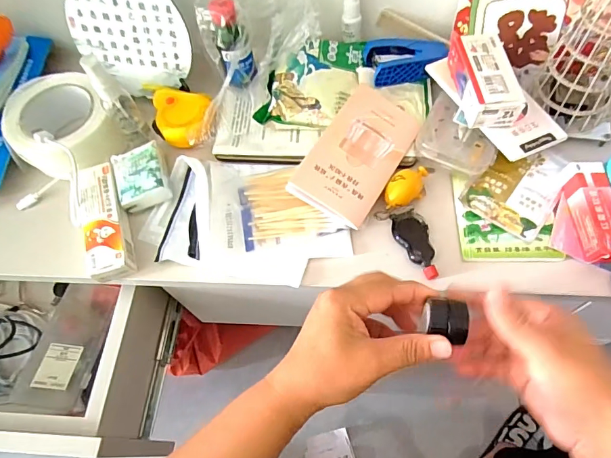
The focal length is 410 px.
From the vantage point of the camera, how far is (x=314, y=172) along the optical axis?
0.44 metres

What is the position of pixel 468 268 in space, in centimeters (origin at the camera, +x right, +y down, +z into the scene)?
(17.1, 4.1, 41.8)

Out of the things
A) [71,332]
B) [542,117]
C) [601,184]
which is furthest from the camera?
[71,332]

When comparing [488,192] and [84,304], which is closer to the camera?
[488,192]

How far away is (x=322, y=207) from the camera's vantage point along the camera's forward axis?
43.3 centimetres

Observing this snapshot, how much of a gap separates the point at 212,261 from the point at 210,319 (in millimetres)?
239

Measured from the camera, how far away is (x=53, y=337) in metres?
0.56

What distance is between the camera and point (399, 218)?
442 mm

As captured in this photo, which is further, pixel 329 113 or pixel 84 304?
pixel 84 304

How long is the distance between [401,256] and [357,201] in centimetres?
7.4

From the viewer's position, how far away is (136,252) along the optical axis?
47.7cm

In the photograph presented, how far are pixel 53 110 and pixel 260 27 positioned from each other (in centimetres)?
32.2

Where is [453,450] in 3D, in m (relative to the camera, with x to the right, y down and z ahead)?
(0.265, 0.398, 0.691)

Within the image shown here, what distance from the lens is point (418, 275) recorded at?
41.5 centimetres

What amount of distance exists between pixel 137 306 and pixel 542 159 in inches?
20.06

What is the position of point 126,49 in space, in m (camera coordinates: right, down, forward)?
(-0.216, -0.216, 0.538)

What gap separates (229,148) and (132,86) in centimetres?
17.3

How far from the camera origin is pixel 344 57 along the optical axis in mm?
532

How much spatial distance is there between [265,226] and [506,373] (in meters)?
0.28

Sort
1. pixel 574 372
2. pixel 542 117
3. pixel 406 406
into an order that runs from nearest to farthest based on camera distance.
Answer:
pixel 574 372
pixel 542 117
pixel 406 406

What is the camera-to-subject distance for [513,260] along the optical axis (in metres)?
0.42

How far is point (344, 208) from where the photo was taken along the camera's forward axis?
0.43 meters

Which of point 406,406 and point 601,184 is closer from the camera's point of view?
point 601,184
